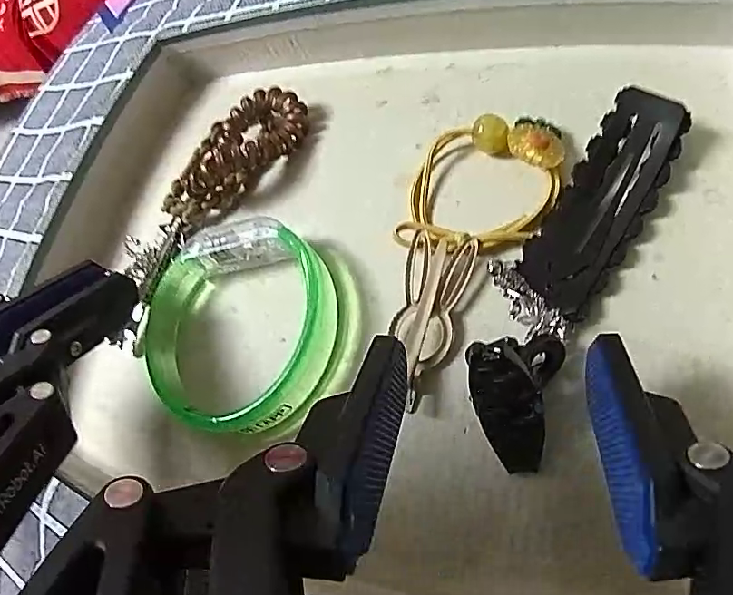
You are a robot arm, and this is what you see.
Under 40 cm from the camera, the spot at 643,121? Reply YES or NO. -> YES
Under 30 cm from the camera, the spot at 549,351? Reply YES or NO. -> YES
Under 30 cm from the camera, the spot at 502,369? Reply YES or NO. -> YES
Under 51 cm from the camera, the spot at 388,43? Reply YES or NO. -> YES
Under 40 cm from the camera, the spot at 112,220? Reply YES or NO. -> YES
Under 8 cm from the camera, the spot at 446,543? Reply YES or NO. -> NO
